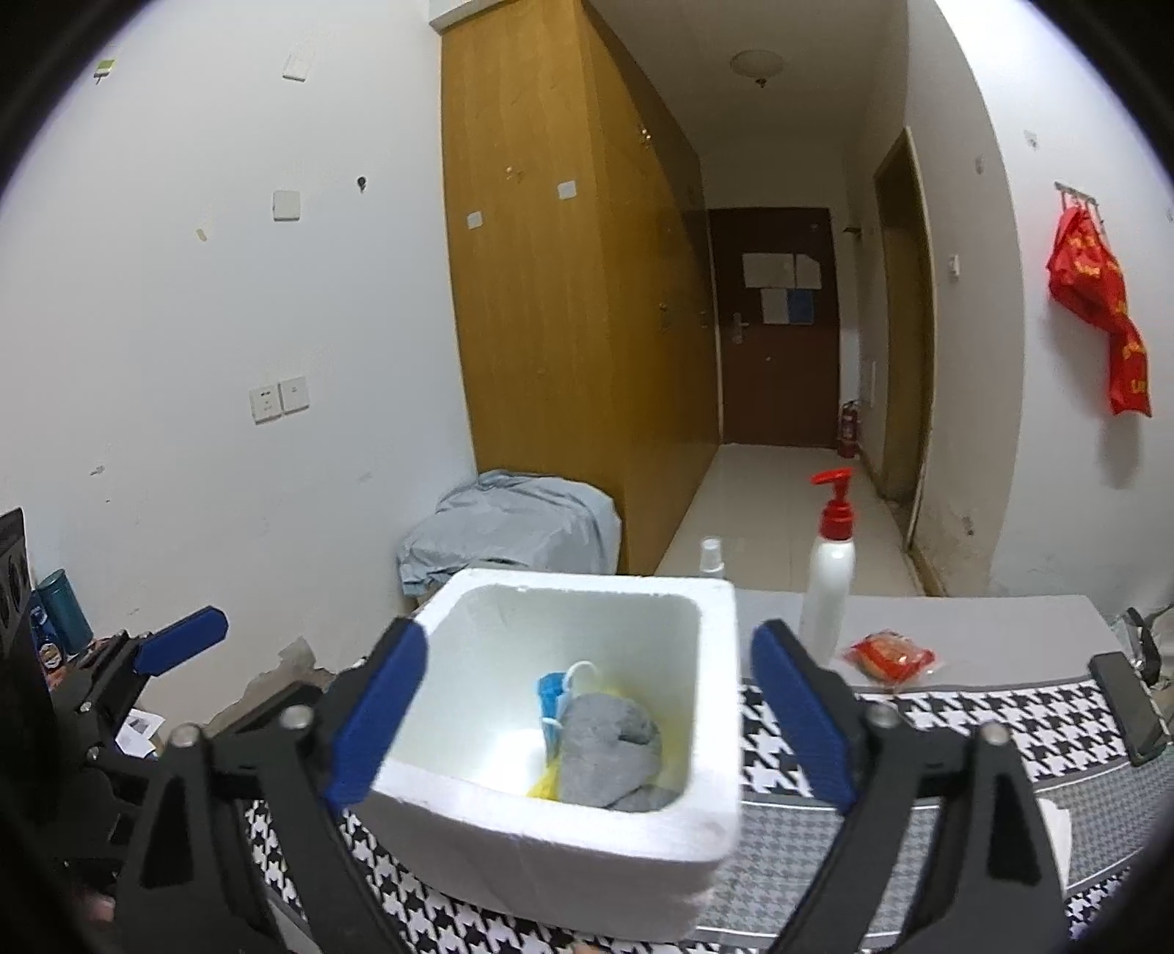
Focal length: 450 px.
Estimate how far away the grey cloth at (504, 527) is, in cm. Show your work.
Real size ≈ 69.3 cm
Edges: (404, 539), (617, 514)
Apparent size = √((617 − 404)² + (539 − 514)²) = 214 px
Distance from the camera = focal length × real size / apparent size = 450 × 69.3 / 214 = 145.7 cm
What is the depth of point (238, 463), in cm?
82.4
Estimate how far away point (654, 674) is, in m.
0.269
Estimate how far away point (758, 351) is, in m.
3.396
